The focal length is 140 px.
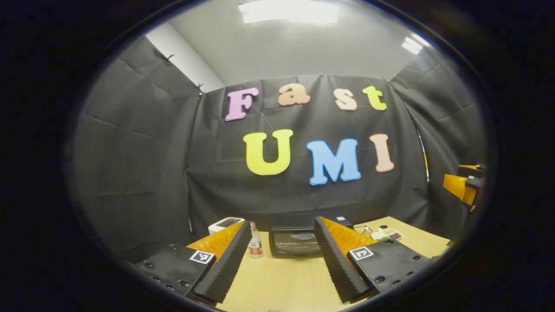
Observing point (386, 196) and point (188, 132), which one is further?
point (188, 132)

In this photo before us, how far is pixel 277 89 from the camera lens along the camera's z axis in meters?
1.094

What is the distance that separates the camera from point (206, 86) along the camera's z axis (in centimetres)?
155.0

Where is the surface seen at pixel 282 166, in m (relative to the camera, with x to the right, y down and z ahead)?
(0.037, 0.054, 0.912)

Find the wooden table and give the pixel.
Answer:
(282,281)

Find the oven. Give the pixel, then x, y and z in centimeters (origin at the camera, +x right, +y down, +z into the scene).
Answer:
(295, 242), at (8.2, 41.6, 50.3)

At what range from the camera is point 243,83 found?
3.879 feet

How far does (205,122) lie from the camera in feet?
3.591

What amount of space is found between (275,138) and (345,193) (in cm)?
65.4

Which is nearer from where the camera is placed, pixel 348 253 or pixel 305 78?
pixel 348 253

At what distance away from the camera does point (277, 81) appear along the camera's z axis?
1.124 meters

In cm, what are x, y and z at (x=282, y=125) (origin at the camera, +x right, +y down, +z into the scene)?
(3.8, -27.9, 98.9)

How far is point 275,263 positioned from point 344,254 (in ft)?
2.016

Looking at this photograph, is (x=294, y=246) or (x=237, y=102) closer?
(x=294, y=246)

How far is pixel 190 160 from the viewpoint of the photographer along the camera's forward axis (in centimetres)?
98.8

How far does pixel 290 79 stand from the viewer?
1.110m

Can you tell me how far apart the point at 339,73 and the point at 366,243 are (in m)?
2.500

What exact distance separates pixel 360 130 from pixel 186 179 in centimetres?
142.8

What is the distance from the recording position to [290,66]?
173.6cm
